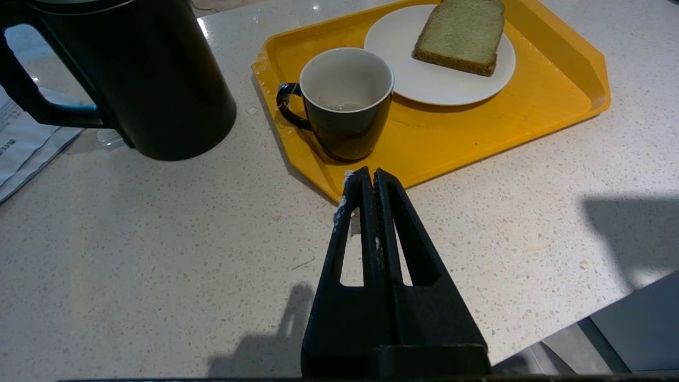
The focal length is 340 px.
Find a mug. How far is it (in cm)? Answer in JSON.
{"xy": [345, 85], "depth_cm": 38.2}
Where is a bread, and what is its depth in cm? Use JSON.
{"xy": [458, 41], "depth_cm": 46.7}
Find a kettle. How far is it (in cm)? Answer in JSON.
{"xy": [128, 44], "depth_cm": 28.3}
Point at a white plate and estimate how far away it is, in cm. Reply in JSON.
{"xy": [432, 84], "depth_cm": 45.5}
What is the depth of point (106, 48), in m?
0.278
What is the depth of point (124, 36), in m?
0.278
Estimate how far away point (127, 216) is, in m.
0.371
